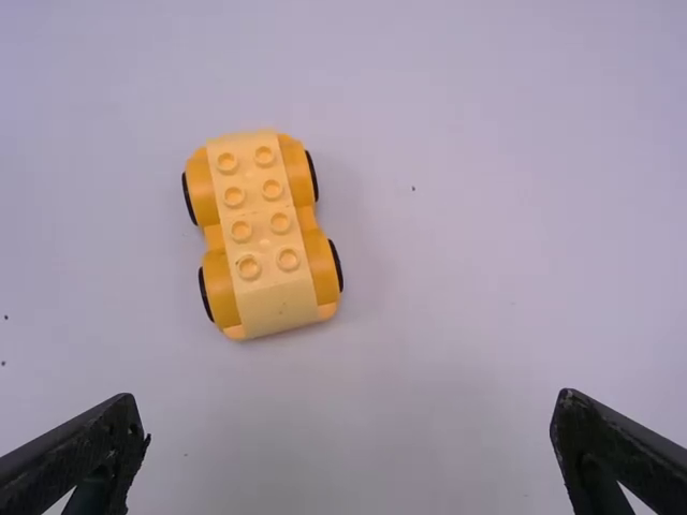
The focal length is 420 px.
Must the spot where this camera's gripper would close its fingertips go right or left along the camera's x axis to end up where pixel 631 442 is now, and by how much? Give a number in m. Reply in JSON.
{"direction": "right", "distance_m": 0.047}

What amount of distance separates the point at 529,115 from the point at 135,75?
0.747 feet

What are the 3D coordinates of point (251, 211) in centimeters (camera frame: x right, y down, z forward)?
(-3.9, -2.1, 17.5)

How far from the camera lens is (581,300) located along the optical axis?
22.0cm

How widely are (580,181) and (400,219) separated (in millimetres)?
110

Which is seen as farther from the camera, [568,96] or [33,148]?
[568,96]

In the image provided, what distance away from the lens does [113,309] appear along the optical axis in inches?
7.67

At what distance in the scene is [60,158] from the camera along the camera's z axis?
213 mm

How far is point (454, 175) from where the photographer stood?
0.766 ft

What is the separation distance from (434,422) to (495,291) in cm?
7.3

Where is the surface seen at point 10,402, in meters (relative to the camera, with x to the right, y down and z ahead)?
(-0.144, 0.060, 0.179)

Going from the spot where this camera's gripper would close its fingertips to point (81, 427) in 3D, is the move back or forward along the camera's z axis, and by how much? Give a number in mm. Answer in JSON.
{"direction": "back", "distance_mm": 19}

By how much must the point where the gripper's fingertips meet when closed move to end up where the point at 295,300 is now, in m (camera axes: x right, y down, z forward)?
(-0.021, -0.019, 0.076)

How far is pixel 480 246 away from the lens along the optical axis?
0.223 m

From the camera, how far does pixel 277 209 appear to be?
0.175 metres

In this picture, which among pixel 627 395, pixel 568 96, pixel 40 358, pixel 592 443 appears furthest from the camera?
pixel 568 96

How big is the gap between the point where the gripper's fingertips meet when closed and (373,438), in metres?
0.106

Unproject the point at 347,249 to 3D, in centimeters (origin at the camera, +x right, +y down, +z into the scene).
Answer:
(0.1, -0.7, 21.5)

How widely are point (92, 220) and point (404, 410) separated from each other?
0.579 ft

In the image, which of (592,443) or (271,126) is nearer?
(592,443)

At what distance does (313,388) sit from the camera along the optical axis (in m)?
0.194

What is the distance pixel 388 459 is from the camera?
0.189 metres

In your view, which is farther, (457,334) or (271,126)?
(271,126)

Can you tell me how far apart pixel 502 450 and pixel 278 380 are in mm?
109

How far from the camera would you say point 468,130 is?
0.243 metres

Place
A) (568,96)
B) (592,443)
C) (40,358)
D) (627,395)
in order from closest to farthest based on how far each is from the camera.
(592,443)
(40,358)
(627,395)
(568,96)

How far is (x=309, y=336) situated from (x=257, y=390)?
0.034 m
